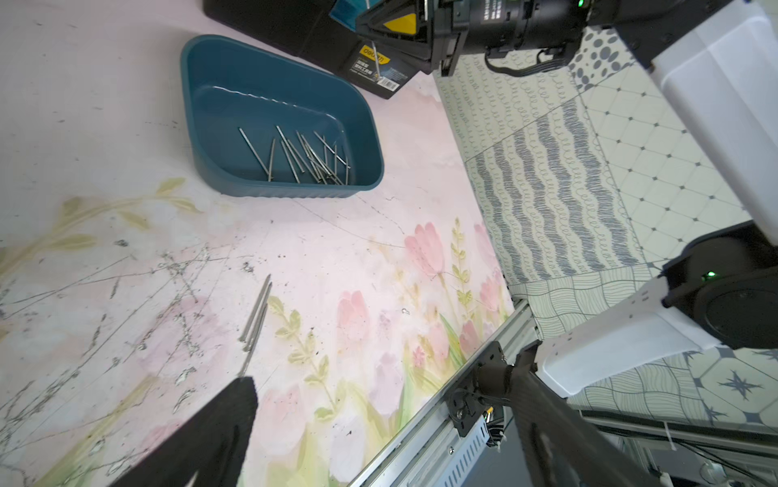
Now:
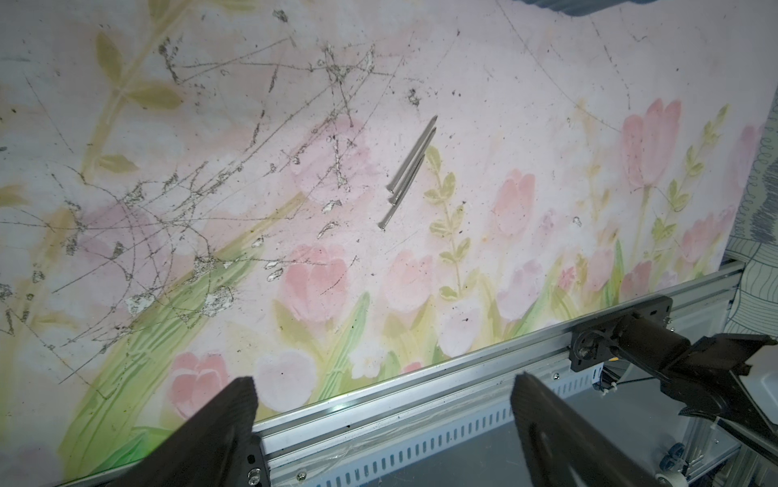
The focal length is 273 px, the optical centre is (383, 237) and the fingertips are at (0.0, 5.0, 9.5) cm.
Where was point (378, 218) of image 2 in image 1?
[236, 369]
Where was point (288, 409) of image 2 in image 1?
out of view
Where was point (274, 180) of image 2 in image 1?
[118, 373]
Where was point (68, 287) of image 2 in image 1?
out of view
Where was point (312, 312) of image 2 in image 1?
out of view
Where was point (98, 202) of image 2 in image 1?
out of view
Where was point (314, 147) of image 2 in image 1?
[160, 329]
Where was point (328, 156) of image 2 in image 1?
[176, 332]
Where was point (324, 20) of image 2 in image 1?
[161, 237]
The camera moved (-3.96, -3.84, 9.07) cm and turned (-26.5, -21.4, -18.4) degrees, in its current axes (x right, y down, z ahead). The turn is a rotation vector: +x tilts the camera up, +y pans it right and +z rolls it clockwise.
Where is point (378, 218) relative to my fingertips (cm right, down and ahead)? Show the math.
In image 1: (236, 369)
Lens distortion: small
Without the rotation = (236, 369) rotated by (26.5, 21.4, 18.4) degrees = (347, 200)
Shift in x = 347 − 378 = -31 px
Pixels from centre = 347 − 383 = -36 px
Depth = (focal length × move right − pixels from centre × move ahead) ÷ shift = (273 × (-3.96) − (-36) × 9.07) ÷ (-31) = (-1081.08 − (-326.52)) ÷ (-31) = -754.56 ÷ (-31) = 24.3 cm
Right of the camera = (x − centre x) × depth ÷ focal length = (378 − 383) × 24.3 ÷ 273 = -0.4 cm
Down from the camera = (y − centre y) × depth ÷ focal length = (218 − 237) × 24.3 ÷ 273 = -1.7 cm
From the fingertips = (right, down, depth) − fingertips = (-0.4, -1.7, 24.3) − (0.0, 5.0, 9.5) = (-0.4, -6.7, 14.8) cm
Would closing now pinch that exact spot? no
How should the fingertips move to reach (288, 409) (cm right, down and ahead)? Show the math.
In image 1: out of view, so can't triangulate
Estimated depth ≈ 27.4 cm
Right of the camera ≈ -9.6 cm
Down from the camera ≈ 16.1 cm
From the fingertips = (right, down, depth) − fingertips = (-9.6, 16.1, 27.4) − (0.0, 5.0, 9.5) = (-9.6, 11.1, 17.9) cm
Would closing now pinch that exact spot? no
